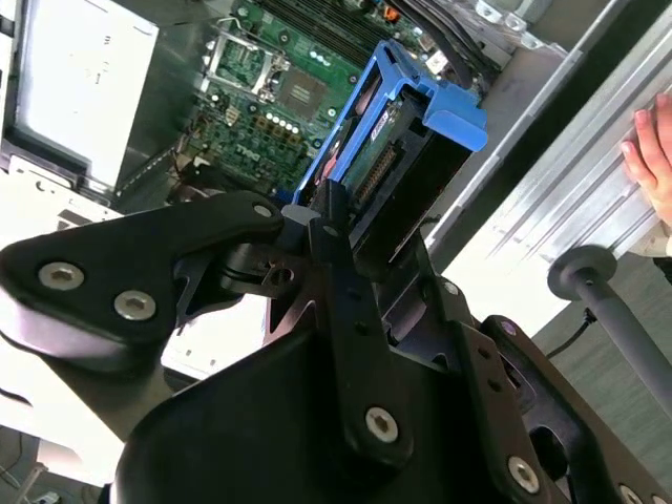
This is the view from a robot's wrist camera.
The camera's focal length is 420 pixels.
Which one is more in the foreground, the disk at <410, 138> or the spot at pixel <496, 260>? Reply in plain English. Out of the disk at <410, 138> and the spot at pixel <496, 260>, closest to the camera is the disk at <410, 138>.
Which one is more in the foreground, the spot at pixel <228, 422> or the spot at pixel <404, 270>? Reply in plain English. Out of the spot at pixel <228, 422> and the spot at pixel <404, 270>, closest to the camera is the spot at pixel <228, 422>.
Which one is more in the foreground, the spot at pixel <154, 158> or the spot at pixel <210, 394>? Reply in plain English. Out of the spot at pixel <154, 158> and the spot at pixel <210, 394>, closest to the camera is the spot at pixel <210, 394>.
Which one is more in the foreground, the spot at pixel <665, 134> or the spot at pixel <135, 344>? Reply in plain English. Out of the spot at pixel <665, 134> and the spot at pixel <135, 344>, closest to the camera is the spot at pixel <135, 344>.
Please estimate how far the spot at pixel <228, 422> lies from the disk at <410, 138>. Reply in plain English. In the real scene, the spot at pixel <228, 422> and the disk at <410, 138> are separated by 9.6cm, point to point.
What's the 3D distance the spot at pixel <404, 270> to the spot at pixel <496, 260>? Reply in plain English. The 3D distance between the spot at pixel <404, 270> and the spot at pixel <496, 260> comes to 43.4cm.
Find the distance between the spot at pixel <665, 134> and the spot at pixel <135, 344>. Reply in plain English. The distance separating the spot at pixel <665, 134> and the spot at pixel <135, 344> is roughly 51.4cm.
